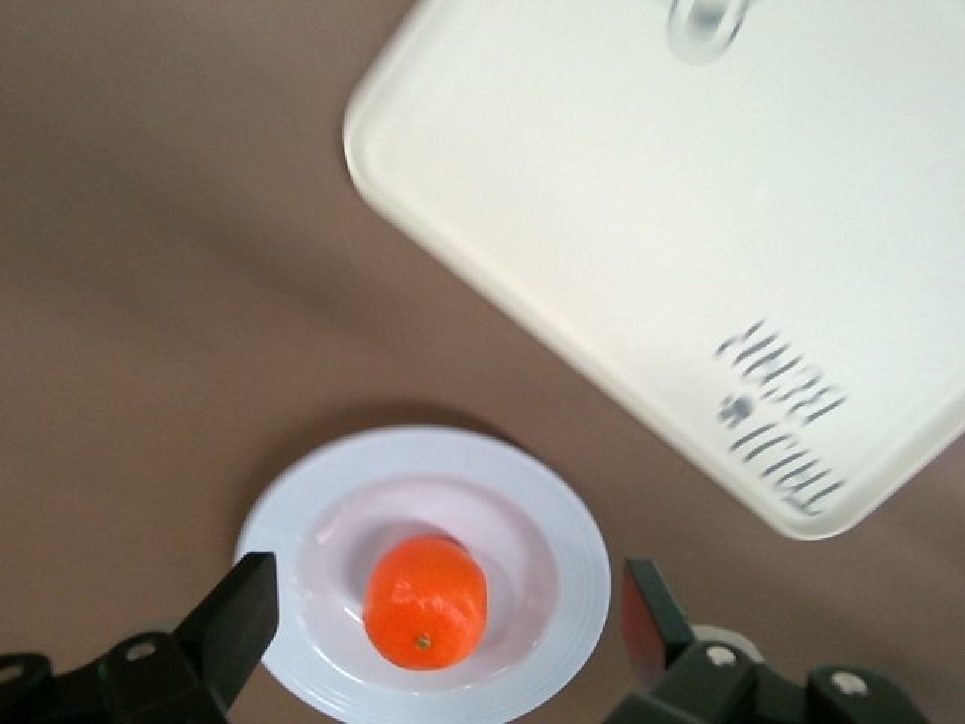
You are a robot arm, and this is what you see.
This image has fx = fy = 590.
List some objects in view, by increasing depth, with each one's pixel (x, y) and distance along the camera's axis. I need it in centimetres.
white plastic tray: [754, 245], 31.2 cm
orange tangerine: [425, 602], 32.1 cm
white plate: [330, 515], 34.0 cm

